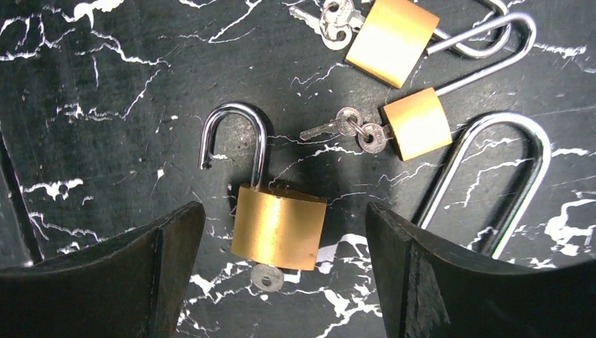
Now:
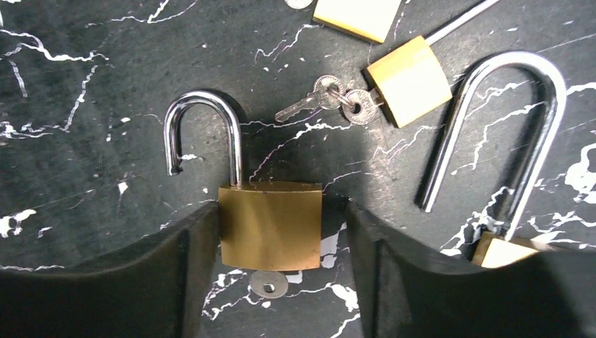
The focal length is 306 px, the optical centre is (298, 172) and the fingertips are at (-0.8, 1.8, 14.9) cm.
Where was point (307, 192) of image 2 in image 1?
[314, 203]
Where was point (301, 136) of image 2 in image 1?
[319, 155]
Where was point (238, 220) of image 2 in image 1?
[252, 216]
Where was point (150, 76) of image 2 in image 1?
[202, 85]
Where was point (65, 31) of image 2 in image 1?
[140, 39]
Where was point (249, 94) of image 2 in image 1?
[281, 112]
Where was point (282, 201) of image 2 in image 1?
[292, 207]
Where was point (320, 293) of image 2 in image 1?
[314, 295]
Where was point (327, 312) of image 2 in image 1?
[317, 313]
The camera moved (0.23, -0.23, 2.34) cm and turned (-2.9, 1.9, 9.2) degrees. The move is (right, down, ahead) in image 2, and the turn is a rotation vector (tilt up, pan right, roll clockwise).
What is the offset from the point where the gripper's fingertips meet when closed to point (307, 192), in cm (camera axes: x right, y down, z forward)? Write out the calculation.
In image 1: (314, 203)
Lens distortion: small
Without the rotation = (314, 203) rotated by (2.9, -1.9, -9.2) degrees = (307, 185)
Shift in y = 185 − 192 = -7 px, too small to triangulate
Estimated depth ≈ 13.4 cm
Right of the camera = (x − centre x) × depth / focal length = (307 − 298) × 13.4 / 306 = 0.4 cm
Down from the camera = (y − centre y) × depth / focal length = (192 − 172) × 13.4 / 306 = 0.9 cm
Offset = (right, down, depth) − fingertips = (0.4, 0.9, 13.4) − (-0.8, 1.8, 14.9) = (1.2, -0.9, -1.5) cm
Between the fingers? maybe
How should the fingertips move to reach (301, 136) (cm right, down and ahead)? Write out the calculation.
In image 1: (319, 155)
Lens distortion: small
Without the rotation = (319, 155) rotated by (2.9, -1.9, -9.2) degrees = (305, 137)
Shift in x = 305 − 301 = 4 px, too small to triangulate
Estimated depth ≈ 14.5 cm
Right of the camera = (x − centre x) × depth / focal length = (301 − 298) × 14.5 / 306 = 0.1 cm
Down from the camera = (y − centre y) × depth / focal length = (136 − 172) × 14.5 / 306 = -1.7 cm
Offset = (right, down, depth) − fingertips = (0.1, -1.7, 14.5) − (-0.8, 1.8, 14.9) = (0.9, -3.5, -0.4) cm
Between the fingers? no
